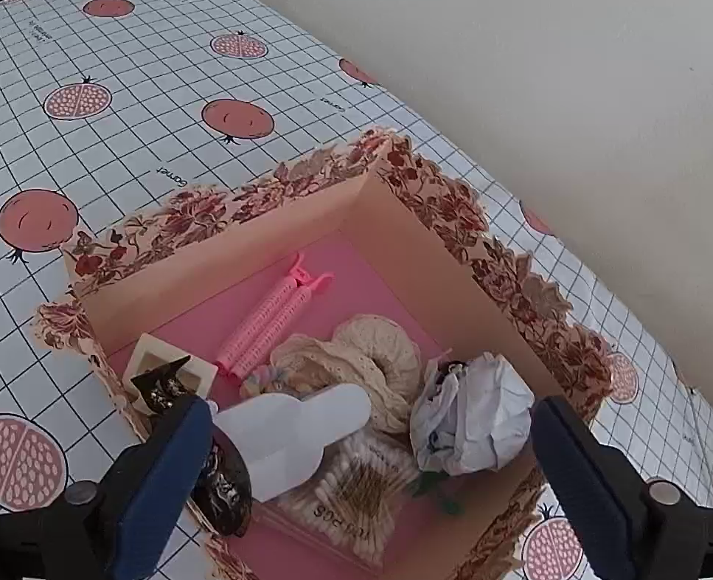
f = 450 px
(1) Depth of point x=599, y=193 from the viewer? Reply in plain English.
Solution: I'd estimate 49.7 cm.
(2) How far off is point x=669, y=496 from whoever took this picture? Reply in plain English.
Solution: That's 6.4 cm.
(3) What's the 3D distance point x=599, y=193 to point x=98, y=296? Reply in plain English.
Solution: Roughly 53.6 cm.
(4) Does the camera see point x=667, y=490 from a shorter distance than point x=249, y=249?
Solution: Yes.
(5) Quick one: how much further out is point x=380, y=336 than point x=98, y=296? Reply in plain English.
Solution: Roughly 9.8 cm.
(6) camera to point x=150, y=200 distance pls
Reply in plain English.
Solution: Roughly 32.7 cm from the viewpoint.
